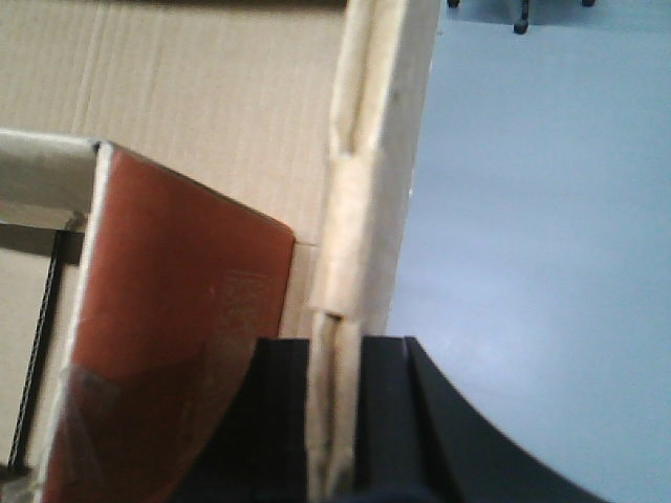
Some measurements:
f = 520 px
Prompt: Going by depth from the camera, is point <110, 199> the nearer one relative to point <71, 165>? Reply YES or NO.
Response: YES

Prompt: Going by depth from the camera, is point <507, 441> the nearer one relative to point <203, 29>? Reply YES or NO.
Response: YES

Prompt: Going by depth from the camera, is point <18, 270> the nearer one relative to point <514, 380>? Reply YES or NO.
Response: YES

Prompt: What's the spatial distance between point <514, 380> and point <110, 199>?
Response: 1013 mm

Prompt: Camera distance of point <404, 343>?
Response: 105 mm

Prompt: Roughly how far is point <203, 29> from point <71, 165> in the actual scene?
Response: 149 mm

